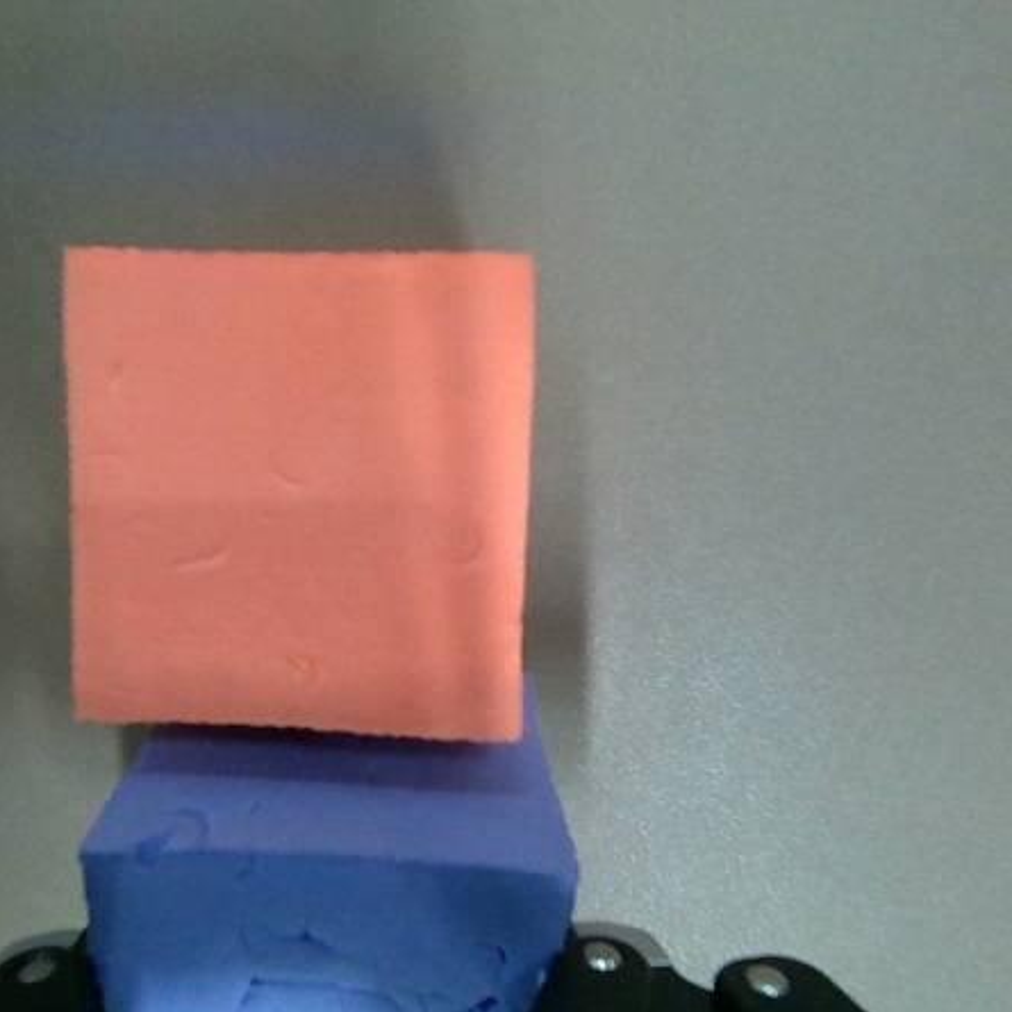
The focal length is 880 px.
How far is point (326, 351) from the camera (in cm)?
11.1
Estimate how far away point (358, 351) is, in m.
0.111
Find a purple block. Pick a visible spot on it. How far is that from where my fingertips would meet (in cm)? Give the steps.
Where the fingertips would meet: at (342, 869), depth ≈ 16.4 cm
Purple block: at (328, 910), depth ≈ 10.6 cm
Ahead = object depth − fingertip depth = 10.6 − 16.4 = -5.8 cm
Right of the fingertips ≈ 0.2 cm
Down from the fingertips ≈ -1.6 cm
Straight-line distance = √(ahead² + right² + down²) = √((-5.8)² + 0.2² + (-1.6)²) = 6.0 cm
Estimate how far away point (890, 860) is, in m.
0.174
